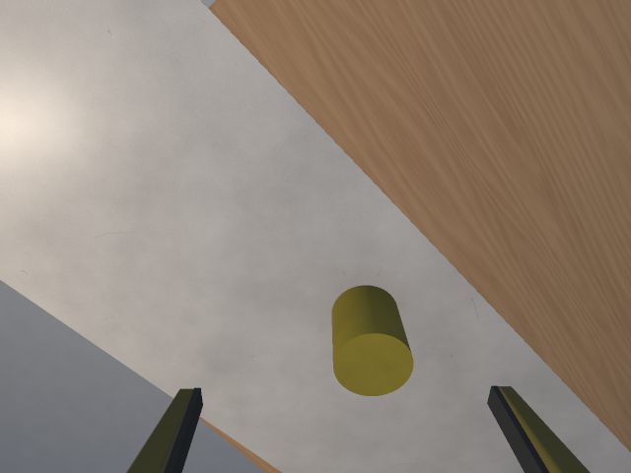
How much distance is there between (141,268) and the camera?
25.0 centimetres

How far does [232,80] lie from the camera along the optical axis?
0.204 meters

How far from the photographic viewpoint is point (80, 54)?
20.1cm

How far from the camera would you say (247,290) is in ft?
0.837

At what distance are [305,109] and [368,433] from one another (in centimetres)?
24.5

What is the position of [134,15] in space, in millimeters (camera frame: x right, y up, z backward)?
(-90, 110, -193)

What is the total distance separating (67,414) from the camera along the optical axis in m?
1.284

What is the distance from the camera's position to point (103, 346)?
0.276 meters

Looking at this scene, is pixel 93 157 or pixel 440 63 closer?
pixel 440 63

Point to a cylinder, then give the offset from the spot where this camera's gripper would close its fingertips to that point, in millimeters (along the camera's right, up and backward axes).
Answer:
(370, 342), offset (21, -15, -106)

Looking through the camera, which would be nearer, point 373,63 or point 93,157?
point 373,63

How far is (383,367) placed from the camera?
0.215 m

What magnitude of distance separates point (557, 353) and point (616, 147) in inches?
5.57

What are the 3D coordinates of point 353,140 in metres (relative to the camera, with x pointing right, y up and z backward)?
(0.021, 0.053, -0.216)

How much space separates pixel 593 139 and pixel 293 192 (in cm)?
16.7

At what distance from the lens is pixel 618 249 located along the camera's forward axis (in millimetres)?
239

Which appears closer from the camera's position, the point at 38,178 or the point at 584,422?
the point at 38,178

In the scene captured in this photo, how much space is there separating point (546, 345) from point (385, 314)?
130 mm
